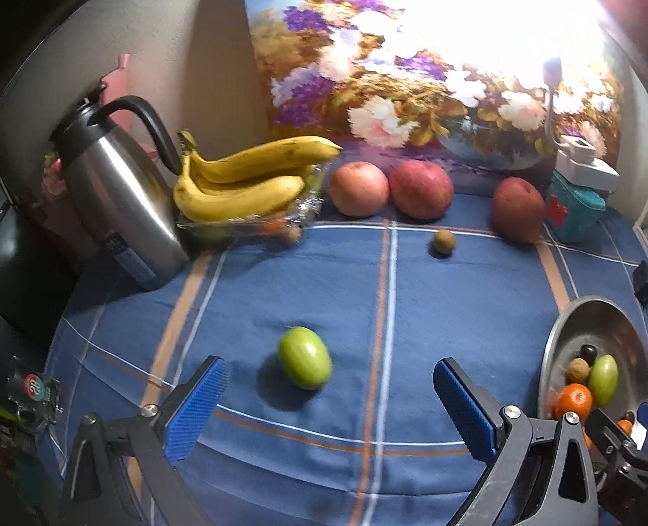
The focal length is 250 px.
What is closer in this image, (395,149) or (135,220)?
(135,220)

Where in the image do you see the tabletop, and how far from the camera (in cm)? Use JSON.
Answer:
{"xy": [446, 308], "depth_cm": 20.9}

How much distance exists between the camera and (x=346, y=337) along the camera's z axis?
0.21 m

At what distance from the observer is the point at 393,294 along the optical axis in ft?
0.74

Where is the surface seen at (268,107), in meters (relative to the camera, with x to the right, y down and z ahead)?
(-0.079, -0.235, 0.262)

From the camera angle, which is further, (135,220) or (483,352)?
(135,220)

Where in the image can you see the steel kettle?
[118, 194]

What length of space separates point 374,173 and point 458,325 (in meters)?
0.19

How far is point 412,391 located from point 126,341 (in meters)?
0.34

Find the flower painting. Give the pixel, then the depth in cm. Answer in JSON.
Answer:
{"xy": [405, 81], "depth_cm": 21.1}

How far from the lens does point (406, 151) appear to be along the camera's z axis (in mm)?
280

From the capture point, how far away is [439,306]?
0.693 feet

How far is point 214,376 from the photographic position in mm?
94

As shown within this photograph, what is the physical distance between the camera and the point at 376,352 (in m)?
0.20

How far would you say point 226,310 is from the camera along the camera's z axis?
0.24 meters

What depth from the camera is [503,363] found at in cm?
16.9

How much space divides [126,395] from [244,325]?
0.586 ft

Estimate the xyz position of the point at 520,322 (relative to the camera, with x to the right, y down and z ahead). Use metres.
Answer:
(0.183, 0.036, 0.184)

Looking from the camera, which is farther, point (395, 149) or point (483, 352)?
point (395, 149)

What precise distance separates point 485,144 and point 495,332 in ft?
0.79
